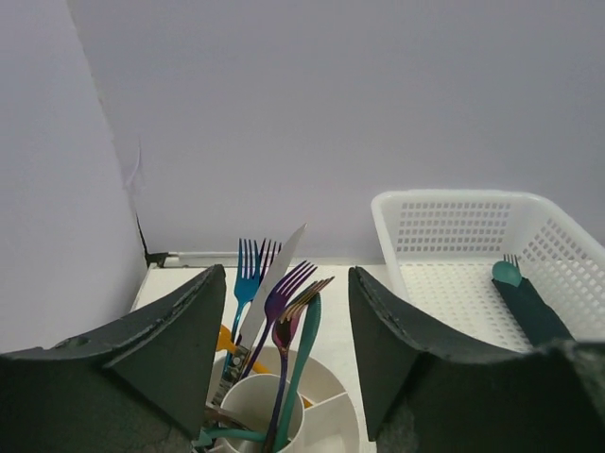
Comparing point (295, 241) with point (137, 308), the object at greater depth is point (137, 308).
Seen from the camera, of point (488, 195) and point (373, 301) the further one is point (488, 195).
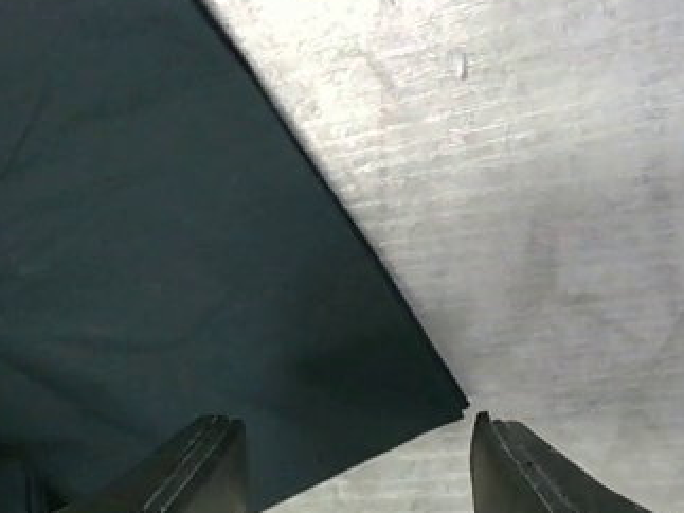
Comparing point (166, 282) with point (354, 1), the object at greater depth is point (166, 282).
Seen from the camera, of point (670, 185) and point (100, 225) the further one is point (100, 225).
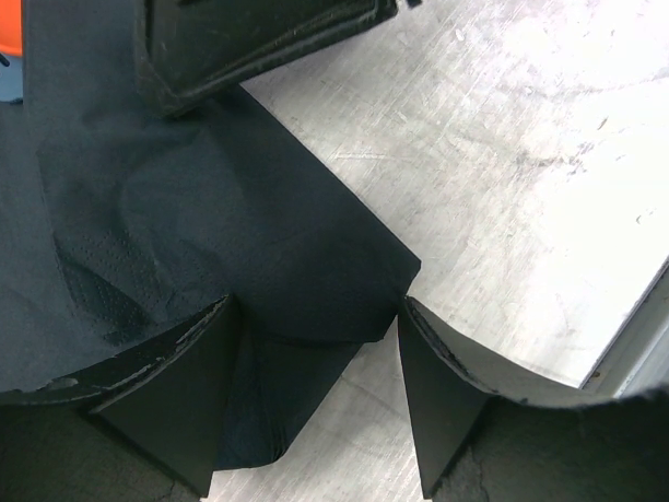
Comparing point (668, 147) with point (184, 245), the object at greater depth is point (668, 147).
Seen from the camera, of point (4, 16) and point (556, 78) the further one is point (556, 78).
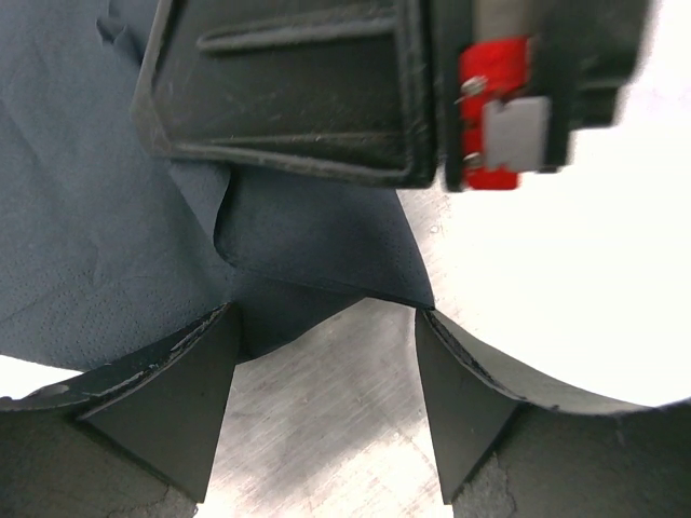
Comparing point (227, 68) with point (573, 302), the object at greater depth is point (573, 302).
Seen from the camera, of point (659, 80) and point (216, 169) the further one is point (659, 80).
